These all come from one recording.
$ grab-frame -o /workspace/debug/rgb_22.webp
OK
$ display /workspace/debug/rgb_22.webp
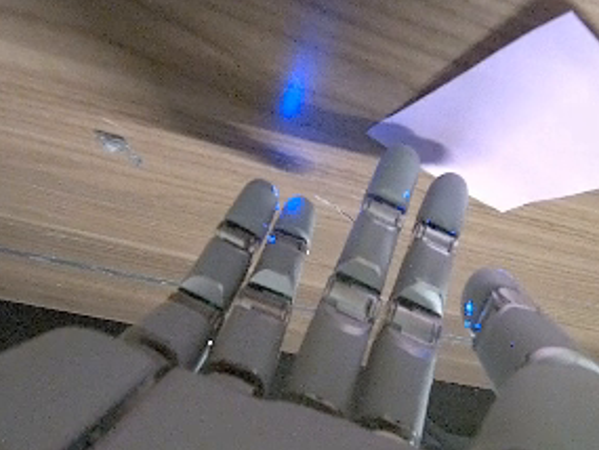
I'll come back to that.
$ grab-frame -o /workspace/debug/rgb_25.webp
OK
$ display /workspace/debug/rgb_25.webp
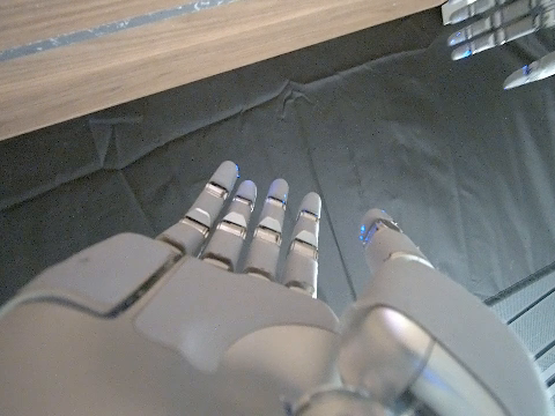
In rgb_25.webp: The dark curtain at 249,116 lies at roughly 566 mm from the camera.
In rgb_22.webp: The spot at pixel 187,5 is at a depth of 132 mm.
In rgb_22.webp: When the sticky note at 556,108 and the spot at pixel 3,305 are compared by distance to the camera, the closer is the sticky note at 556,108.
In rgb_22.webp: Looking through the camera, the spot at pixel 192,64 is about 153 mm away.
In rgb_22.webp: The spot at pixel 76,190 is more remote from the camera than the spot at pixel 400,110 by 111 mm.
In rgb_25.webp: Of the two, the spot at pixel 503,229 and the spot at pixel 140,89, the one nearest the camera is the spot at pixel 140,89.
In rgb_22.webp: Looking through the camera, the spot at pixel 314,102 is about 156 mm away.
